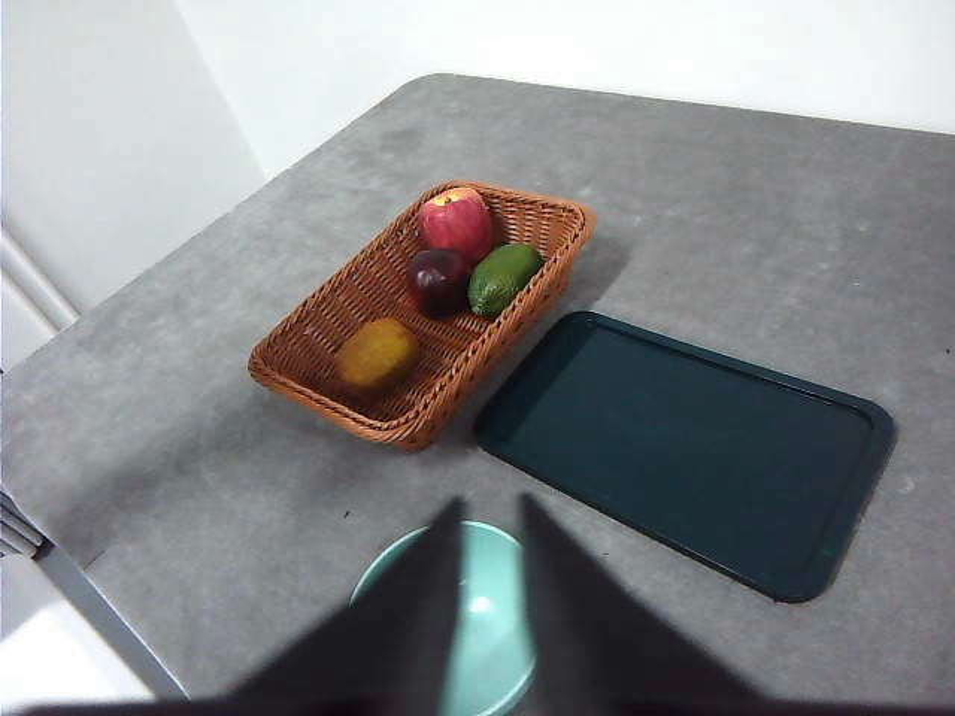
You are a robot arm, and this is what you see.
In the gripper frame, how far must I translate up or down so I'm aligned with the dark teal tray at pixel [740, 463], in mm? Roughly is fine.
down by 164 millimetres

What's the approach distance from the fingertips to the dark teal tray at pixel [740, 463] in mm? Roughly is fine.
301 millimetres

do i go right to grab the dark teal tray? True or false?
true

